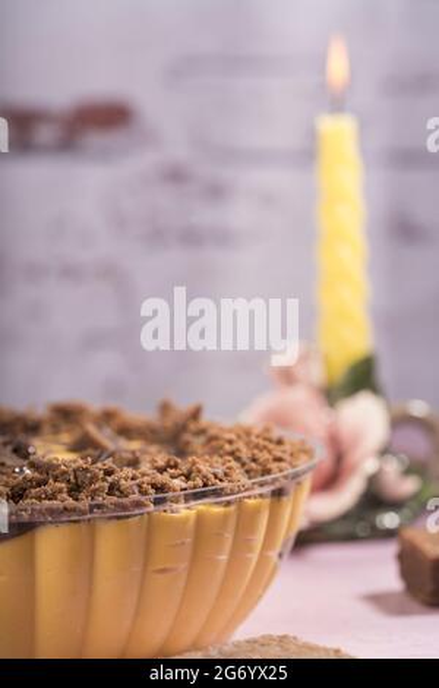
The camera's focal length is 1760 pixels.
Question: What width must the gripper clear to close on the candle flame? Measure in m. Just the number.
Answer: 0.011

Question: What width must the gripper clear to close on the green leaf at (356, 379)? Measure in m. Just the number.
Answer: 0.017

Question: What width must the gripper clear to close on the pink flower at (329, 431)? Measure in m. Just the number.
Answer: 0.070

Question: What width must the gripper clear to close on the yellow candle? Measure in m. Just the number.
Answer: 0.023

